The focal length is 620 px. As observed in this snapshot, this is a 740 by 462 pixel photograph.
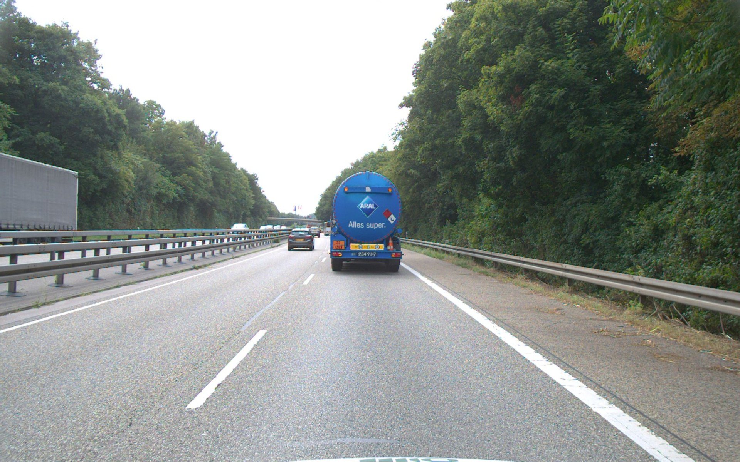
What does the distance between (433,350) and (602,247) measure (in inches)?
605

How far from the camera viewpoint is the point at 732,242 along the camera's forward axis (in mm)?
12197

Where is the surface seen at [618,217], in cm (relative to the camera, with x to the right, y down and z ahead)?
(790, -30, 2032)

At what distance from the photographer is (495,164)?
2960 centimetres

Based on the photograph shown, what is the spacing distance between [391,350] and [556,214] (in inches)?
698

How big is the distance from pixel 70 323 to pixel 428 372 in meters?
6.14

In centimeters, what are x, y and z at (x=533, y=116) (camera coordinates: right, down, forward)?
(519, -349, 2047)

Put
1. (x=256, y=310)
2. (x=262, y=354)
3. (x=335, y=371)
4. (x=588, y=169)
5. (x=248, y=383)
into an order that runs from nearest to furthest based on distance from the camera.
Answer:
(x=248, y=383)
(x=335, y=371)
(x=262, y=354)
(x=256, y=310)
(x=588, y=169)

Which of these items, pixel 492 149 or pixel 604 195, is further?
pixel 492 149

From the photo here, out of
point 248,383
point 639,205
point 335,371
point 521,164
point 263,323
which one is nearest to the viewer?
point 248,383

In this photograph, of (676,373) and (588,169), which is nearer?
(676,373)

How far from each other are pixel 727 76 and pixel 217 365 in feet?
27.6

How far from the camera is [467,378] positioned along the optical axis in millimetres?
6519

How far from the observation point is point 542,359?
753 centimetres

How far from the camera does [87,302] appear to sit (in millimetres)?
12448

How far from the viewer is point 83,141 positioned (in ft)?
167

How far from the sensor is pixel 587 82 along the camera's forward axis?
1956 centimetres

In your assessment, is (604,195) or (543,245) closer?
(604,195)

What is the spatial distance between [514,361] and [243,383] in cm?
318

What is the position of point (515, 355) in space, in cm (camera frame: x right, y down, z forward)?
(174, 153, 776)

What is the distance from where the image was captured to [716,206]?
526 inches

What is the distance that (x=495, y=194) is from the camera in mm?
29942

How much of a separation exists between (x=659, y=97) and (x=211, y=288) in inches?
427
